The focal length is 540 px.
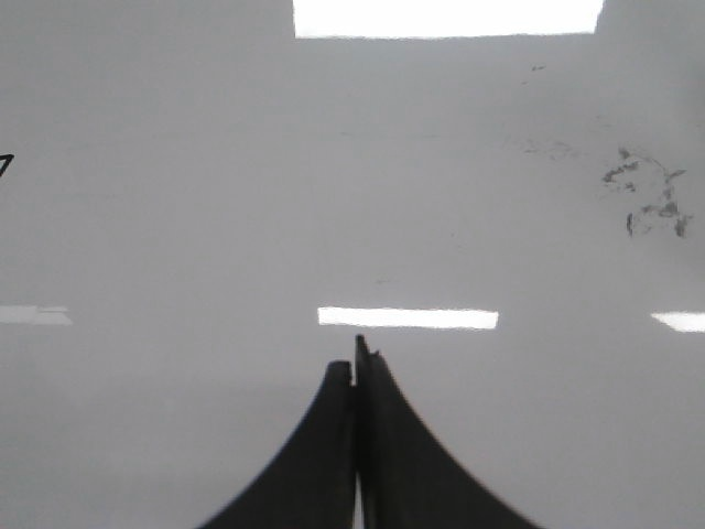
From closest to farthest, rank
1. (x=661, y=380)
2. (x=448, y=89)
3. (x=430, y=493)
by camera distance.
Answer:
(x=430, y=493) → (x=661, y=380) → (x=448, y=89)

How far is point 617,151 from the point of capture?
338 mm

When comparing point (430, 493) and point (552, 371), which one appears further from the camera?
point (552, 371)

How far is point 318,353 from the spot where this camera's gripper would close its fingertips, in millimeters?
204

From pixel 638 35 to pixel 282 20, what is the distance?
0.236 metres

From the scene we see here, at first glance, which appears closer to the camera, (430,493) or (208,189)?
(430,493)

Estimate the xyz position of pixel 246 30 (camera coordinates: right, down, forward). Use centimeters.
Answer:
(-7.5, -15.1, 36.7)

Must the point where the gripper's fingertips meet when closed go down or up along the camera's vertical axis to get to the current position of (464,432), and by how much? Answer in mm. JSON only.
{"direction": "down", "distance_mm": 68}

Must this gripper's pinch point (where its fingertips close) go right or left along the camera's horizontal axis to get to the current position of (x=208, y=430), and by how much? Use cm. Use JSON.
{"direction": "left", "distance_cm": 8.5}

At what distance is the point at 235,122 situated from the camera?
351mm

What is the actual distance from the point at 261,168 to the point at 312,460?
0.285 m

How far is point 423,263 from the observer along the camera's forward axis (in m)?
0.325

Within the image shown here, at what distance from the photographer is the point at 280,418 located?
1.012ft

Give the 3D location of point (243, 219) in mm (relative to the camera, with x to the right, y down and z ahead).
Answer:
(-70, -21, 337)

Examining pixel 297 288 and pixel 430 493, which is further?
pixel 297 288

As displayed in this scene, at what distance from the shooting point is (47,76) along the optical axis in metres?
0.364

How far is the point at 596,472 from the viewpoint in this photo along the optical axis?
28.9 cm

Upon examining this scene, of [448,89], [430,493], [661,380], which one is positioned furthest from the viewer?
[448,89]

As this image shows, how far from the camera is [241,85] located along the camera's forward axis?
0.357m

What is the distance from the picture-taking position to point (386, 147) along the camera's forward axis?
1.127 feet

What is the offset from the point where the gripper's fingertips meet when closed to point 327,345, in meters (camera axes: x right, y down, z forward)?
(-0.018, 0.023, 0.202)

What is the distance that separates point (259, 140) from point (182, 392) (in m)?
0.162

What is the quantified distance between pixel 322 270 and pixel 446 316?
8.0 cm

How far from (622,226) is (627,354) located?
0.250 feet

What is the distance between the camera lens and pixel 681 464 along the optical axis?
28.6cm

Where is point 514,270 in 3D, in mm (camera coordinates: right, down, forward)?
(94, 10, 321)

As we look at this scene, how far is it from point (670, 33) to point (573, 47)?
65mm
